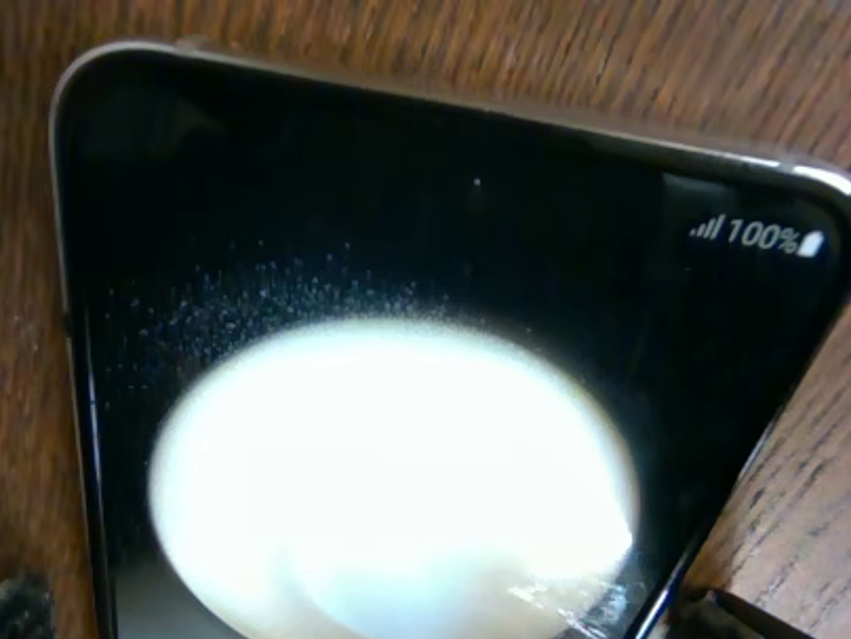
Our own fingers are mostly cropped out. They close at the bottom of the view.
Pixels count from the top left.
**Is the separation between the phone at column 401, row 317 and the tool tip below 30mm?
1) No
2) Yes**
1

